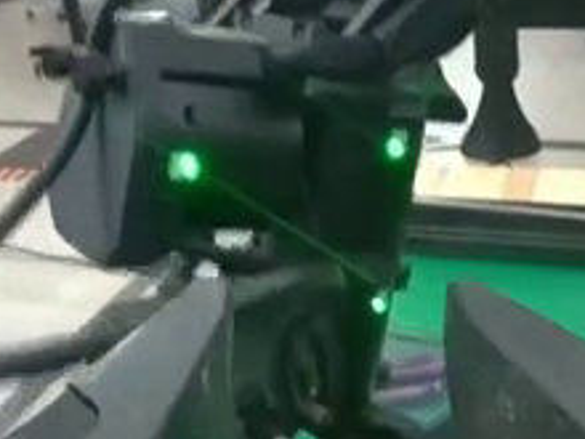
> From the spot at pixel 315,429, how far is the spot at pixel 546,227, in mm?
450 millimetres.
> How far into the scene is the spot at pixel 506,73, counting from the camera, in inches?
110.0 inches.
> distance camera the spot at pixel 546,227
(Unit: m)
0.711 metres.
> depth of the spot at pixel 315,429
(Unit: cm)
31.3 centimetres.
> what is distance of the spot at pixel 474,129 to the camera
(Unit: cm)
287.8 centimetres.
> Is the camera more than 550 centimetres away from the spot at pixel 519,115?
Nope.
